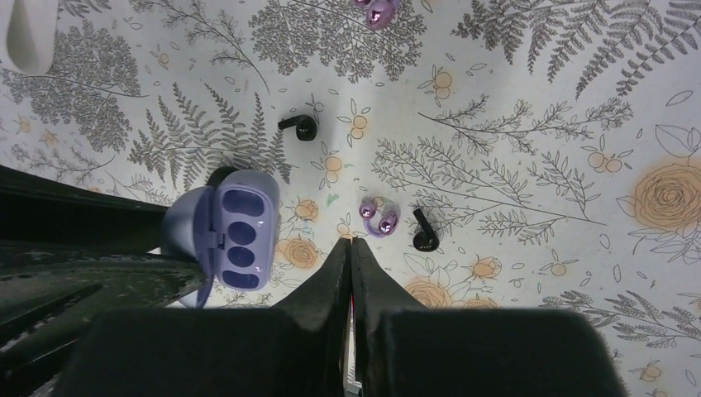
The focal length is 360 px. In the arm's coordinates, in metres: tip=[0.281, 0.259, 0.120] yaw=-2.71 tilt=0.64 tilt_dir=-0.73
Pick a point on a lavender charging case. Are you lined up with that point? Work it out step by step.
Lavender charging case: pixel (220, 221)
Going straight down, the gripper lands at: (398, 182)
Offset right in the picture ≈ -0.058 m
Offset up in the picture ≈ 0.008 m (measured in the arm's xy plane; from this camera angle, the point appears below the landing spot)
Picture right, in the arm's axes = (cos(yaw), sin(yaw)) = (cos(-2.71), sin(-2.71)) = (-0.908, -0.418)
Picture up, in the arm's axes = (-sin(yaw), cos(yaw)) = (0.418, -0.908)
Move = offset right × picture right + offset up × picture up = -0.058 × (-0.908, -0.418) + 0.008 × (0.418, -0.908) = (0.056, 0.017) m
Goal = tip + move = (0.281, 0.259) + (0.056, 0.017) = (0.337, 0.276) m
Length of the move = √(0.056² + 0.017²) = 0.059 m
Lined up (within 0.02 m)? 0.059 ≥ 0.02, so no
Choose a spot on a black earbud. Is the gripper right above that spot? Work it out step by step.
Black earbud: pixel (305, 123)
Going straight down, the gripper lands at: (398, 182)
Offset right in the picture ≈ -0.064 m
Offset up in the picture ≈ 0.041 m
Picture right, in the arm's axes = (cos(yaw), sin(yaw)) = (cos(-2.71), sin(-2.71)) = (-0.908, -0.418)
Picture up, in the arm's axes = (-sin(yaw), cos(yaw)) = (0.418, -0.908)
Move = offset right × picture right + offset up × picture up = -0.064 × (-0.908, -0.418) + 0.041 × (0.418, -0.908) = (0.075, -0.010) m
Goal = tip + move = (0.281, 0.259) + (0.075, -0.010) = (0.356, 0.249) m
Length of the move = √(0.075² + (-0.010)²) = 0.076 m
Lined up (within 0.02 m)? 0.076 ≥ 0.02, so no
